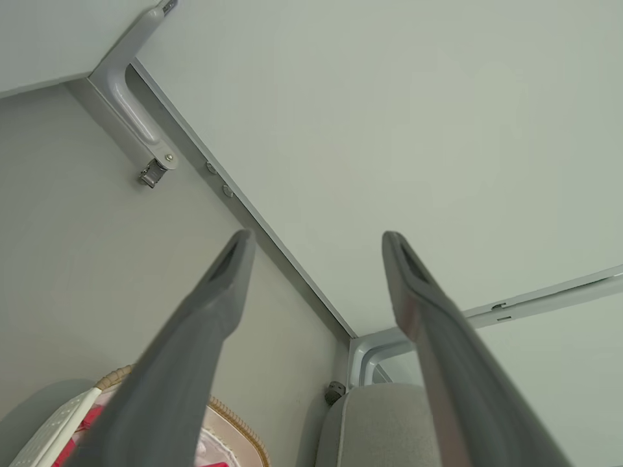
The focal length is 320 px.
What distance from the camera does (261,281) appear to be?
0.857 meters

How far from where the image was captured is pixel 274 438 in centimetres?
66.1

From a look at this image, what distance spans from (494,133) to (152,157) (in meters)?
0.716

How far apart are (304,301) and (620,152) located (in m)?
0.825

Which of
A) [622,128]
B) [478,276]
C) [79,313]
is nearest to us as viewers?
[79,313]

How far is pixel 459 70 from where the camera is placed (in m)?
0.568

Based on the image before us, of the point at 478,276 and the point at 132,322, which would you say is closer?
the point at 132,322

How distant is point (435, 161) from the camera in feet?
2.203

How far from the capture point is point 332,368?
0.968m

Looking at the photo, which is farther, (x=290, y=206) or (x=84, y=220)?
(x=290, y=206)

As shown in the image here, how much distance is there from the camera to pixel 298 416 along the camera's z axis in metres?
0.755

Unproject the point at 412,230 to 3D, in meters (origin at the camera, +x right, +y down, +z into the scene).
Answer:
(0.245, -0.007, 0.765)

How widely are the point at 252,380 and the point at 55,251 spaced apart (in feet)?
1.487

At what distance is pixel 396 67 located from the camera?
594mm

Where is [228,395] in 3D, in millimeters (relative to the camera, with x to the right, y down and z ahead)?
(-167, 325, 612)

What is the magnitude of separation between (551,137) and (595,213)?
0.673ft

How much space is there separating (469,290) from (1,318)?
36.86 inches

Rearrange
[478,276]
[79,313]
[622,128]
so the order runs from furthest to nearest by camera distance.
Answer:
[478,276], [622,128], [79,313]

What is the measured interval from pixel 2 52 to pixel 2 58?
0.012 meters

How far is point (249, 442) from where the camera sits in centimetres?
46.1

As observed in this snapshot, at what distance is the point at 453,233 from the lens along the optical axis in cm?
74.9

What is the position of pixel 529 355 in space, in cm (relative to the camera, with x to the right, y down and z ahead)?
(65.1, 36.4, 90.5)

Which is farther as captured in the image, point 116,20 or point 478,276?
point 478,276
